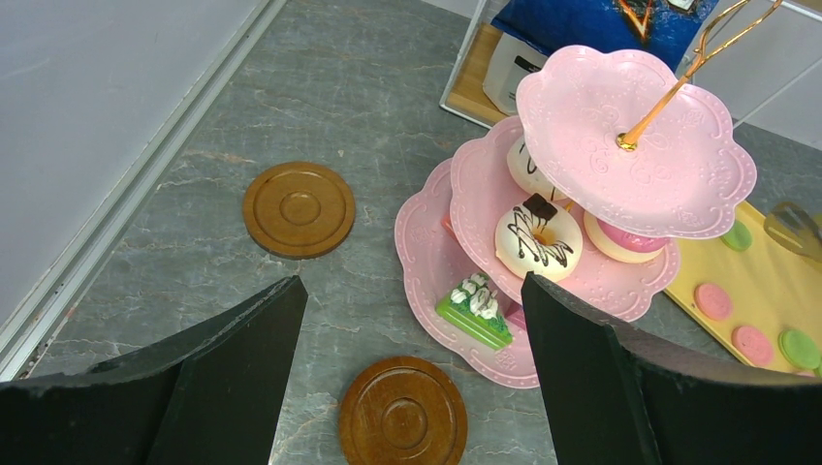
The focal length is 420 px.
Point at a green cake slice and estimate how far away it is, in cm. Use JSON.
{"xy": [466, 307], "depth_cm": 37.7}
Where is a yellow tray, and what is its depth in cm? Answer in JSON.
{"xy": [769, 280], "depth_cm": 52.1}
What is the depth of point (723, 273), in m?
0.51
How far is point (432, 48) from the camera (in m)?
0.59
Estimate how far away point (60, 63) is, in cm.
33.9
